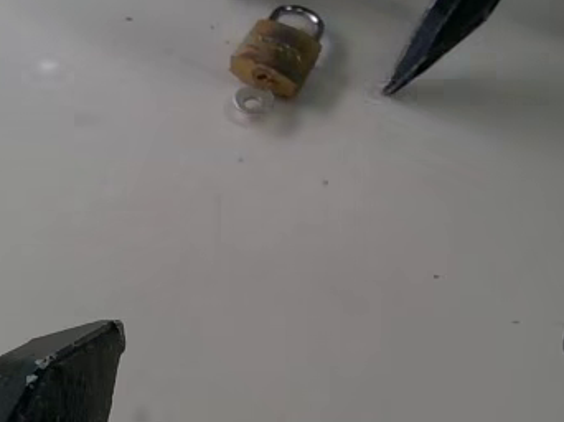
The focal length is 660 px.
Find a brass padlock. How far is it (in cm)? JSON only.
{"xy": [276, 58], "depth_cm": 21.0}
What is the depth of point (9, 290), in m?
0.160
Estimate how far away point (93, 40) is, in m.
0.213
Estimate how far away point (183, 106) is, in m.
0.205
